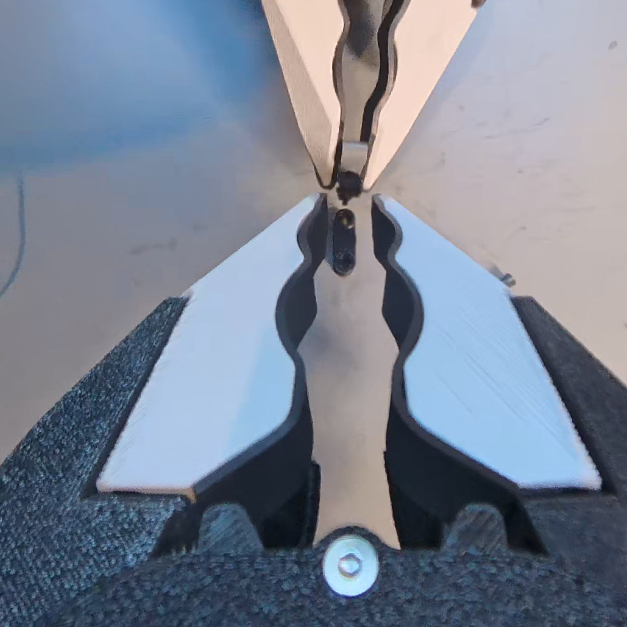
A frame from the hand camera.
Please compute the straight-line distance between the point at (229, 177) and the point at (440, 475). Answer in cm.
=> 14.1 cm
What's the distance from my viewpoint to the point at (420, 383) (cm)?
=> 7.8 cm
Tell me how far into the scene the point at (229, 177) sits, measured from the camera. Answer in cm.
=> 18.2 cm
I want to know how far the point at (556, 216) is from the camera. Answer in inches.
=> 7.2 in
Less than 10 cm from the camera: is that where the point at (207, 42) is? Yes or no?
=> no
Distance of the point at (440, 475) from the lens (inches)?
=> 2.9 in
